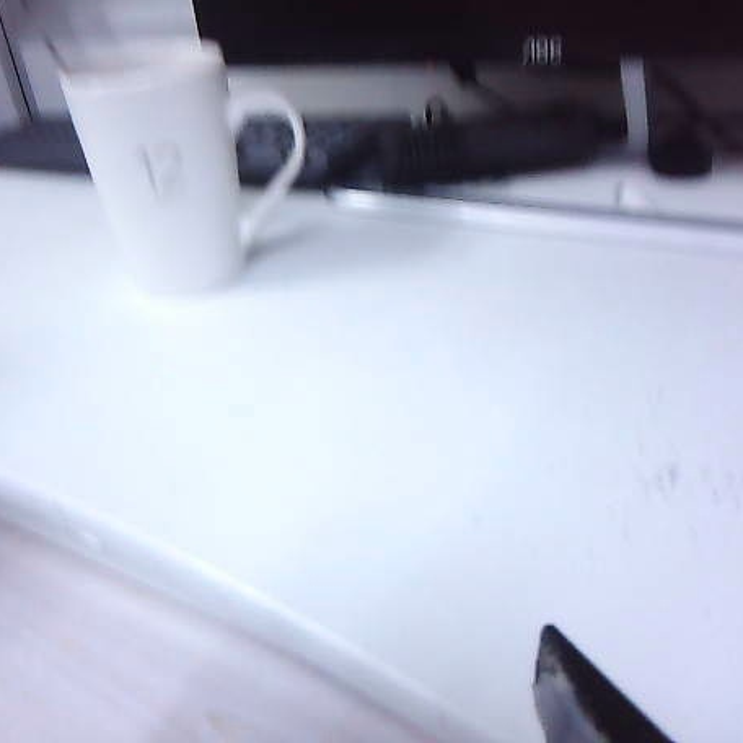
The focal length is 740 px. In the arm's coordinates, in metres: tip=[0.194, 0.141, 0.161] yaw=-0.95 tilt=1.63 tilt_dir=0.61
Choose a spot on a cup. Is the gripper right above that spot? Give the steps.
Cup: pixel (168, 163)
Going straight down, the gripper lands: below the image
Offset right in the image ≈ -0.072 m
Offset up in the image ≈ 0.308 m
Image right, in the arm's axes = (cos(yaw), sin(yaw)) = (cos(-0.95), sin(-0.95)) = (0.582, -0.813)
Image up, in the arm's axes = (-sin(yaw), cos(yaw)) = (0.813, 0.582)
Move = offset right × image right + offset up × image up = -0.072 × (0.582, -0.813) + 0.308 × (0.813, 0.582) = (0.208, 0.238) m
Goal = tip + move = (0.194, 0.141) + (0.208, 0.238) = (0.402, 0.379) m
Length of the move = √(0.208² + 0.238²) = 0.316 m
Lined up (within 0.02 m)? 0.316 ≥ 0.02, so no
